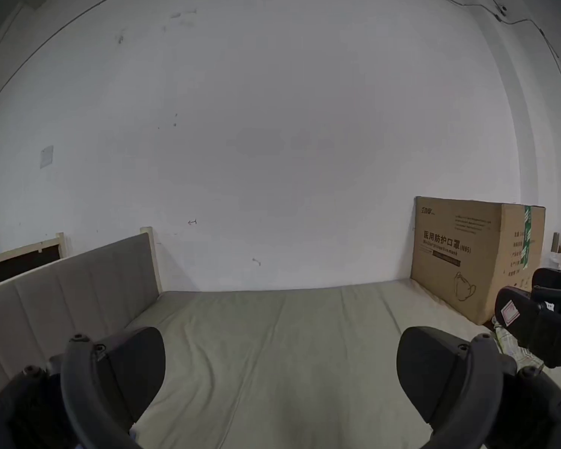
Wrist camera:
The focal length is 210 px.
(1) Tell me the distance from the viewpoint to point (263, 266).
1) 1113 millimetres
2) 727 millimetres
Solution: 1
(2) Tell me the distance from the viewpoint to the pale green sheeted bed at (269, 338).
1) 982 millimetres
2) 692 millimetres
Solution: 2
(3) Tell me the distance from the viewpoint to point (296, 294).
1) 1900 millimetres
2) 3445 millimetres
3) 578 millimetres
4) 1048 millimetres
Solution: 4
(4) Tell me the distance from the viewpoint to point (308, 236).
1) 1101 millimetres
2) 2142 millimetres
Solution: 1
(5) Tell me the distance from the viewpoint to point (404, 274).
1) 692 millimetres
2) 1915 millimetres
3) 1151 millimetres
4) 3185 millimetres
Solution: 3
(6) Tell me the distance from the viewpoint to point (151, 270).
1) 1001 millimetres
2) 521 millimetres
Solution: 1
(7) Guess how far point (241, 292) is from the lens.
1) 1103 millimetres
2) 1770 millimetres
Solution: 1
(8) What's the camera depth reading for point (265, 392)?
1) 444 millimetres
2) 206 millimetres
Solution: 1
